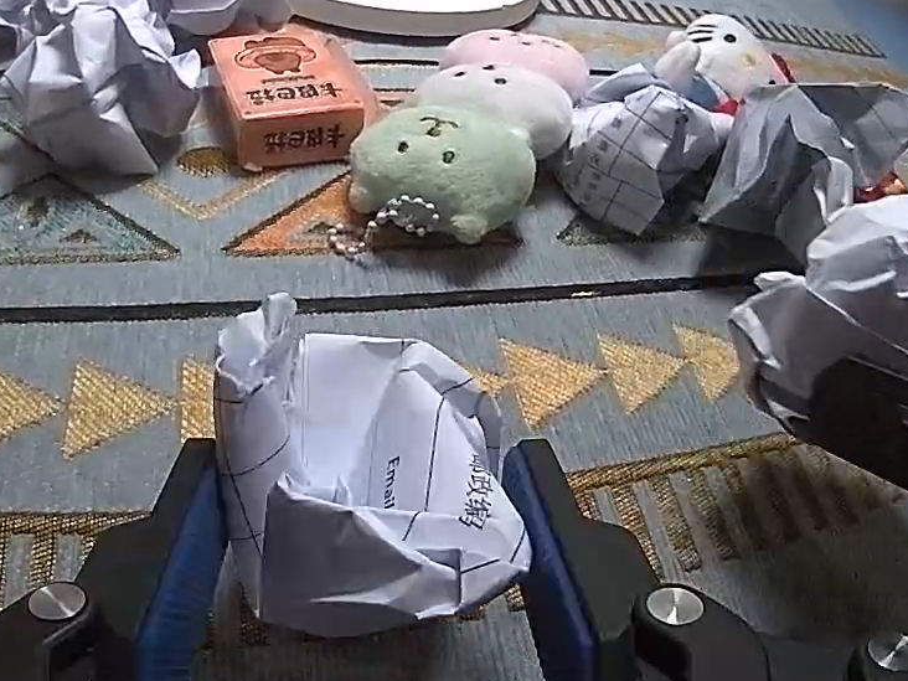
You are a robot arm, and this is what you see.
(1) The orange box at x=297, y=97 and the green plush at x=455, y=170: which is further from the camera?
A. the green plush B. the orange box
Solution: B
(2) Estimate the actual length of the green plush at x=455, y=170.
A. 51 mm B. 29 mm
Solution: A
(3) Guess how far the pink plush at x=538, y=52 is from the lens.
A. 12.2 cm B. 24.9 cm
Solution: B
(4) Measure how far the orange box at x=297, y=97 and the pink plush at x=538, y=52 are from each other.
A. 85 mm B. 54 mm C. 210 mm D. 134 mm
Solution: A
